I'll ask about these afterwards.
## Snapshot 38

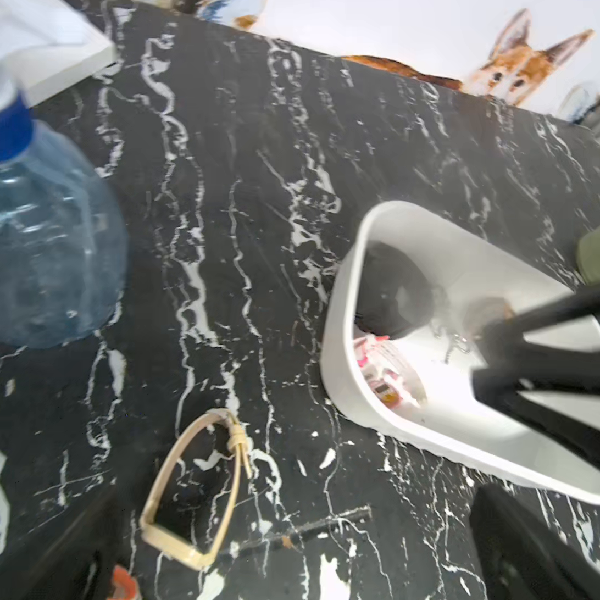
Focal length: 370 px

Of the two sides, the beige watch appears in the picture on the left.
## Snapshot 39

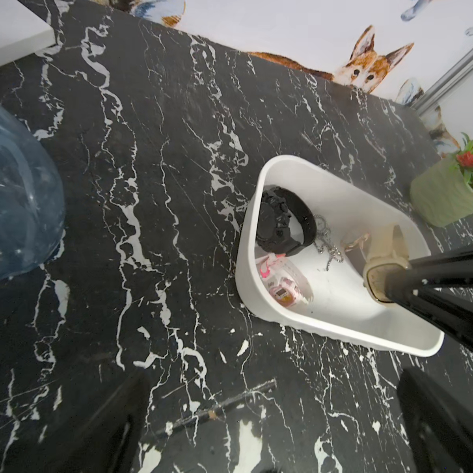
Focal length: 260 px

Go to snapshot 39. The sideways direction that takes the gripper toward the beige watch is right.
